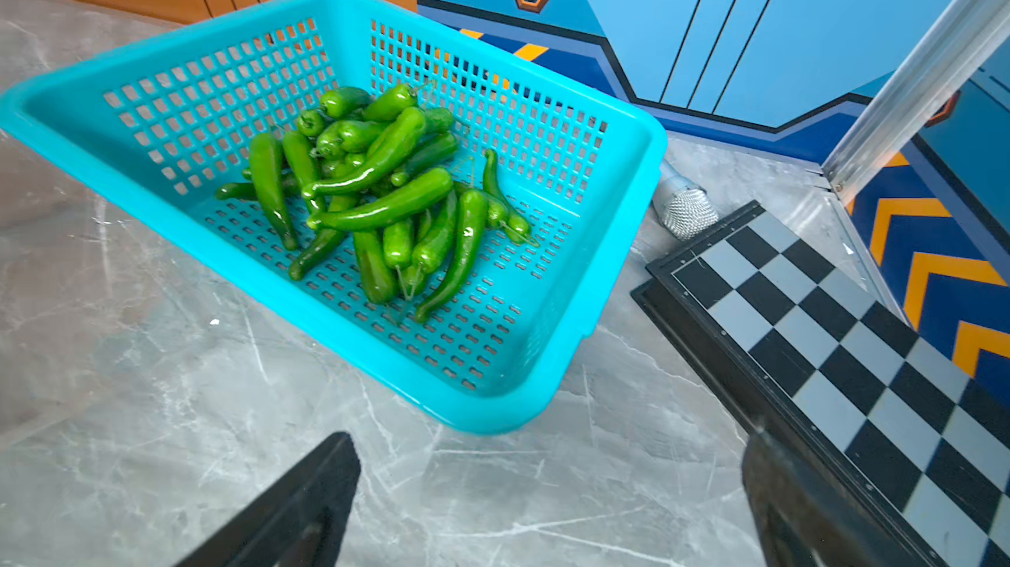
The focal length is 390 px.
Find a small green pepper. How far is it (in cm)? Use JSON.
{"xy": [471, 212], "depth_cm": 30.1}
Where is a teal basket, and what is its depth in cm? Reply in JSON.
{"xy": [145, 120], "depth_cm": 27.7}
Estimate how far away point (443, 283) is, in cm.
28.7
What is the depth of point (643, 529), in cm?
22.9
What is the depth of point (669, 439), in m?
0.265
